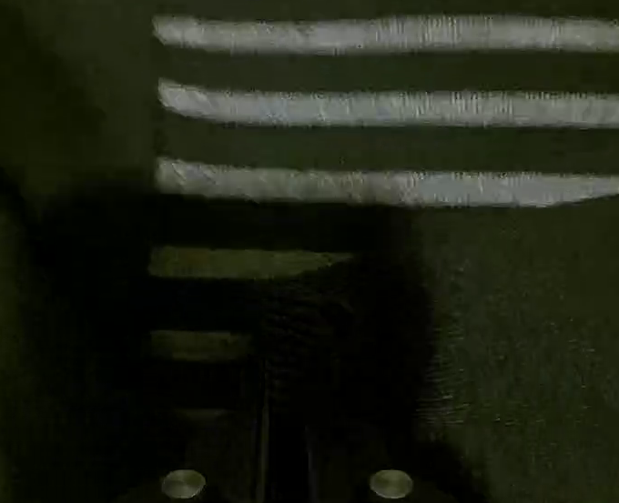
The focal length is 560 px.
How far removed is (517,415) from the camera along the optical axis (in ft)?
0.347

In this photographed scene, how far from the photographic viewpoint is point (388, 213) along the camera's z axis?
11.6 centimetres

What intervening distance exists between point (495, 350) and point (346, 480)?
4.4cm

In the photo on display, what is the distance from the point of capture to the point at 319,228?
11.9cm

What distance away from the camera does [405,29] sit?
11.8cm

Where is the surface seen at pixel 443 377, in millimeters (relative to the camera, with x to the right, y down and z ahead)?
(27, 26, 109)

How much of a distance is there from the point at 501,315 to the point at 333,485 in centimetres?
5.0

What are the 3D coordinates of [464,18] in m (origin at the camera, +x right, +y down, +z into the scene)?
(0.036, -0.052, 0.116)

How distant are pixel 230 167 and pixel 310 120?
0.068 ft

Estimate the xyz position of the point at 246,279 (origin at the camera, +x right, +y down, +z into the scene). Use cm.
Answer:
(-1.4, 0.6, 12.1)

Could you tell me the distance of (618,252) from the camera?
0.350ft

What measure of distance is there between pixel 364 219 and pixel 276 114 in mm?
31

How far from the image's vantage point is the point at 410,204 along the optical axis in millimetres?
115

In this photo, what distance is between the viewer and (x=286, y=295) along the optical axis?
11.9cm

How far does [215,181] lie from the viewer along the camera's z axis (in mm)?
124

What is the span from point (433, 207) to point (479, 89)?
1.11 inches

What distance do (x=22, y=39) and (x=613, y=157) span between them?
0.502 feet

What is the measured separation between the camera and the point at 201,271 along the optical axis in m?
0.123
